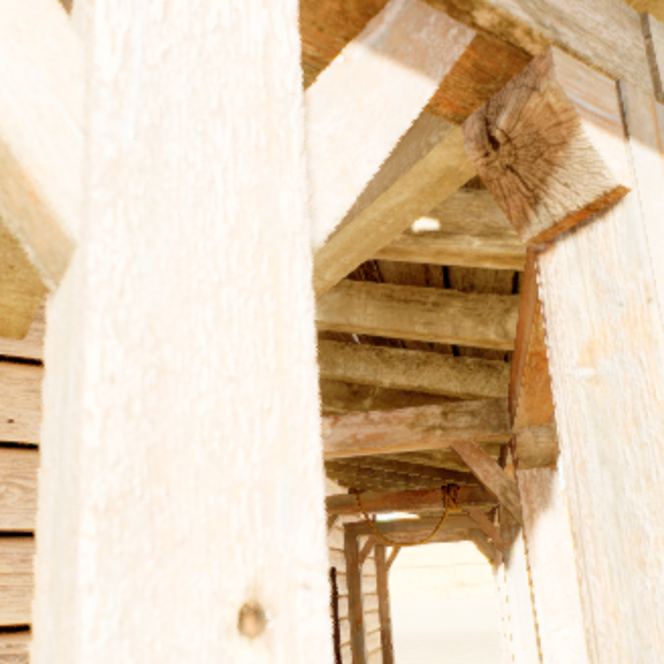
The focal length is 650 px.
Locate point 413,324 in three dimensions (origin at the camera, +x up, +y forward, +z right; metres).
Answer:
(0.01, 2.45, 0.30)

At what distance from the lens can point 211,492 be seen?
0.42 meters

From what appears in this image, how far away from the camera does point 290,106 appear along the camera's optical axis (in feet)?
1.96

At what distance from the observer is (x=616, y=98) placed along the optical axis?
96cm

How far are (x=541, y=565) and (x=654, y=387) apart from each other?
6.97 feet

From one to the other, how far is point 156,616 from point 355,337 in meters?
2.88

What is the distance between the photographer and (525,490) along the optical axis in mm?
2784

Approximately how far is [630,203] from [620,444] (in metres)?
0.32

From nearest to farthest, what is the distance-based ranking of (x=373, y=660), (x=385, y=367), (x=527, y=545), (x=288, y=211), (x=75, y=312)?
(x=75, y=312) → (x=288, y=211) → (x=527, y=545) → (x=385, y=367) → (x=373, y=660)

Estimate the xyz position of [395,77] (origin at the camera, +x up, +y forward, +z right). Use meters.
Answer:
(0.26, 0.75, 0.07)

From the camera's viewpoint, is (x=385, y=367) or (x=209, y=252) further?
(x=385, y=367)

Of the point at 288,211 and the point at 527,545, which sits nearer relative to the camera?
the point at 288,211

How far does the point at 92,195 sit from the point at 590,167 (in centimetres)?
68

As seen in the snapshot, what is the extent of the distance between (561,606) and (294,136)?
8.47 feet

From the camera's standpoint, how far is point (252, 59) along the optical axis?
0.59m

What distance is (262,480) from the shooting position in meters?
0.45

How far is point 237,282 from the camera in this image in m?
0.50

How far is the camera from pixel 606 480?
2.73ft

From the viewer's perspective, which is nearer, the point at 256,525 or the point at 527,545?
the point at 256,525

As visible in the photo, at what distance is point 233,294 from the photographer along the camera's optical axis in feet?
1.62

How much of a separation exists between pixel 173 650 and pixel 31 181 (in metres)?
0.35

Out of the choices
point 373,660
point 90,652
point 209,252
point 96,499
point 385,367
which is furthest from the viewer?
point 373,660

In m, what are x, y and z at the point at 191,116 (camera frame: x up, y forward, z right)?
(0.16, 0.53, -0.11)
